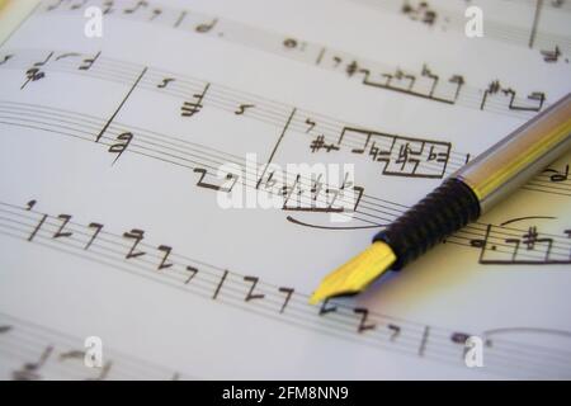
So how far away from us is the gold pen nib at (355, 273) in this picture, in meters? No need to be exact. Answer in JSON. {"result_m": 0.19}
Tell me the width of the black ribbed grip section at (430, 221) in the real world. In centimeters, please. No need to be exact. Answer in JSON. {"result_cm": 1}
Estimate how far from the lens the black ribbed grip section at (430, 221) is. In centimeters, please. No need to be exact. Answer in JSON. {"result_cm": 20}
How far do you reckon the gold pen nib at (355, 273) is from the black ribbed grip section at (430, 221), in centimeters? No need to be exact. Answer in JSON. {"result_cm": 2}
